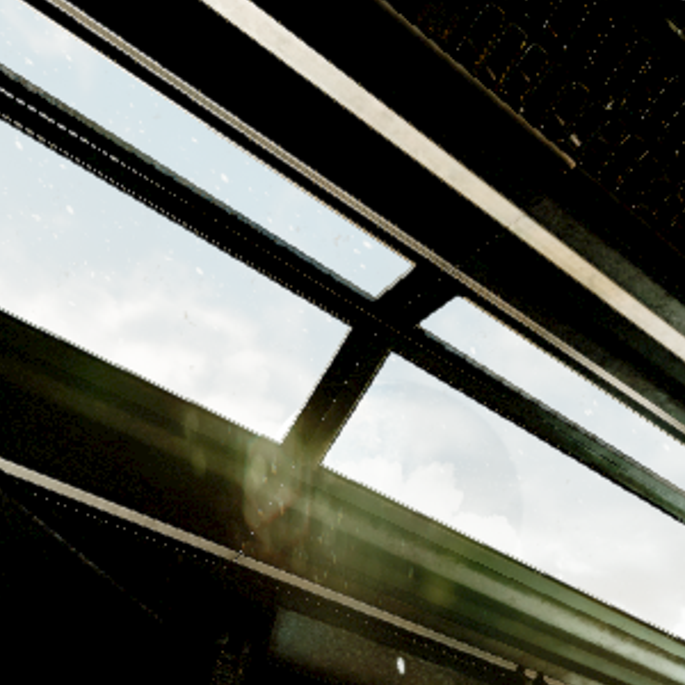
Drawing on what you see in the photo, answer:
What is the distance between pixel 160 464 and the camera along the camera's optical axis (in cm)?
296

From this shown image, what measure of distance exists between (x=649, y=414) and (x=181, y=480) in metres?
1.99

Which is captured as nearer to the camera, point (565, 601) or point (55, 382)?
point (55, 382)

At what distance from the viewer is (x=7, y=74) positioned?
8.14 ft

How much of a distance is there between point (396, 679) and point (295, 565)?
0.80 meters

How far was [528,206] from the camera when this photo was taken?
237 cm

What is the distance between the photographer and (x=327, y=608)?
10.9 feet

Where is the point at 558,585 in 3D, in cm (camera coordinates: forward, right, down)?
(357, 112, 126)

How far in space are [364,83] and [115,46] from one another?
72cm

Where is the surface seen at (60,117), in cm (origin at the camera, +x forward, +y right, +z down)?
(256, -89, -68)

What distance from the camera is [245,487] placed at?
10.0ft

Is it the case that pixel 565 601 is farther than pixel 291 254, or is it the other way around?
pixel 565 601

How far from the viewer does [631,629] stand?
377 centimetres

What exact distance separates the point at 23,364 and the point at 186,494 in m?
0.79

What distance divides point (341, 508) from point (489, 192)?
1510 millimetres

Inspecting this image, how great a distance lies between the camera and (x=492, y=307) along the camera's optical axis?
277 centimetres

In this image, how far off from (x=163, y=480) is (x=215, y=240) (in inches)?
38.6

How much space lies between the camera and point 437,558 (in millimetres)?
3368

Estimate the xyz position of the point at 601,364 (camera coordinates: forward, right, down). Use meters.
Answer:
(2.87, 1.02, 0.10)

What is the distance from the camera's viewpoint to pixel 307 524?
317 centimetres
